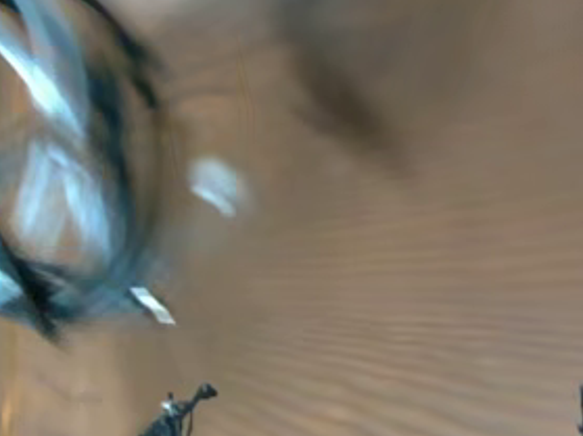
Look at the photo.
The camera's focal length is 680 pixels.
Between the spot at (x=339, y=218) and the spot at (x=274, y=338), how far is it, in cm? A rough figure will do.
8 cm or so.

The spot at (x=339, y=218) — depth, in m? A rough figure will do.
About 0.28 m from the camera.

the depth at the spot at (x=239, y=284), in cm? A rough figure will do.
36 cm, roughly.

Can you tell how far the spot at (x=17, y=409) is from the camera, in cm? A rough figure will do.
It's about 88 cm away.

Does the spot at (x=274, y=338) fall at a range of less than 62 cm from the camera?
yes

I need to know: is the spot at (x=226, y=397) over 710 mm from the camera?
no

